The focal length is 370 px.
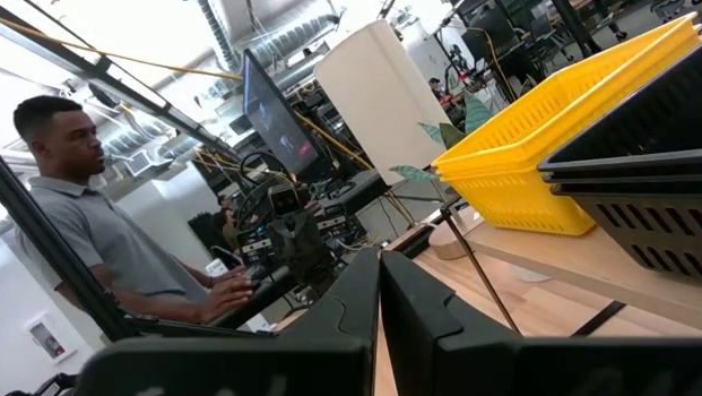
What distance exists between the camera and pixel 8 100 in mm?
2862

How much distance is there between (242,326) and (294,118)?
0.639m

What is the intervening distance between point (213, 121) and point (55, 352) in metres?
3.020

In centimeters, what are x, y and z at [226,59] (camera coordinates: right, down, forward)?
(-131.1, -145.8, 381.7)

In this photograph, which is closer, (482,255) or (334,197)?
(482,255)

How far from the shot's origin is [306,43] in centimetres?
420.3

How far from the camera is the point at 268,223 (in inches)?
23.54

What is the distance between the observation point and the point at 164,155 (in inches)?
158.54

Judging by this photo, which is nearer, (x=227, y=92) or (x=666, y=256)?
(x=666, y=256)

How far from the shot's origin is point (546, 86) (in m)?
0.325

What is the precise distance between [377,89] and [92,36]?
3.051 m

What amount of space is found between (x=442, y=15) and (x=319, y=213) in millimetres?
4444

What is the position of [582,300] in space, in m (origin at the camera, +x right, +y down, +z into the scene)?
(0.245, 0.108, 0.388)

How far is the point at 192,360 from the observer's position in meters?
0.034

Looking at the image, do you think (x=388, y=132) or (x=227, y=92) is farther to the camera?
(x=227, y=92)

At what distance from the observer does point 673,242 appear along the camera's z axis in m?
0.139

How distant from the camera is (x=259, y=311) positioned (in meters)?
1.087
